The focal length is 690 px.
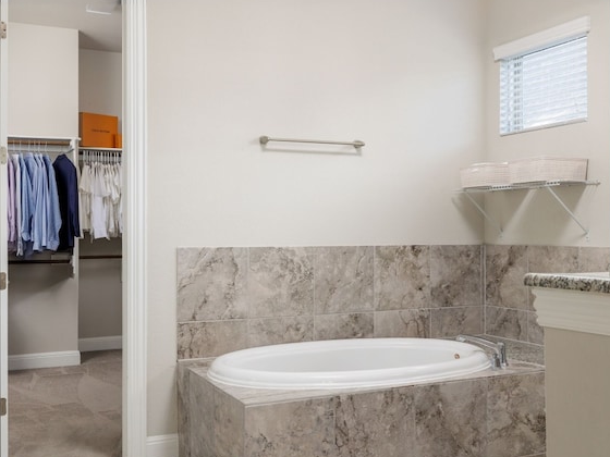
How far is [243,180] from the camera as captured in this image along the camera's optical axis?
360 centimetres

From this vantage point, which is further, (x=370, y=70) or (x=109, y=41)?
(x=109, y=41)

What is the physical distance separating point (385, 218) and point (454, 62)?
1.06 meters

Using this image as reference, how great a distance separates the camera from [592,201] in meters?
3.52

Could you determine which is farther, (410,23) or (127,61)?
(410,23)

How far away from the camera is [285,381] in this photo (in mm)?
2768

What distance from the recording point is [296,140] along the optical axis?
145 inches

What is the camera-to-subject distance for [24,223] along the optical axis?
5.32 m

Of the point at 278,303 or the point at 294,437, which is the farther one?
the point at 278,303

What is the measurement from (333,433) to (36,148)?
13.4 ft

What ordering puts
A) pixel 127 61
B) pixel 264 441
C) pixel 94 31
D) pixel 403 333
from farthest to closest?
pixel 94 31 → pixel 403 333 → pixel 127 61 → pixel 264 441

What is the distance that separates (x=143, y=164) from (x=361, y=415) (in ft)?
5.19

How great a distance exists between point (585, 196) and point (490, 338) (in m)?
0.99

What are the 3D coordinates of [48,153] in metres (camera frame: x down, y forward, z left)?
(-0.62, 5.77, 2.12)

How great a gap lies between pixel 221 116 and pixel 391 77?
1.06 m

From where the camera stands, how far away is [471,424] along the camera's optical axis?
2.95 meters

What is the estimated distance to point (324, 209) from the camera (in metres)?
3.79

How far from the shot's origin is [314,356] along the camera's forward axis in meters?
3.55

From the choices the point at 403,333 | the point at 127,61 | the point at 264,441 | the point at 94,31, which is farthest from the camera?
the point at 94,31

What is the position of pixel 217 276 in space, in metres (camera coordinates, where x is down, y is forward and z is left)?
(0.24, 3.50, 0.44)

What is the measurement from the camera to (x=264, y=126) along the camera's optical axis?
144 inches

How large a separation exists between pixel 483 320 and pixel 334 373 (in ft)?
5.43

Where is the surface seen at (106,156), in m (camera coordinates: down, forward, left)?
(-0.65, 6.23, 1.78)
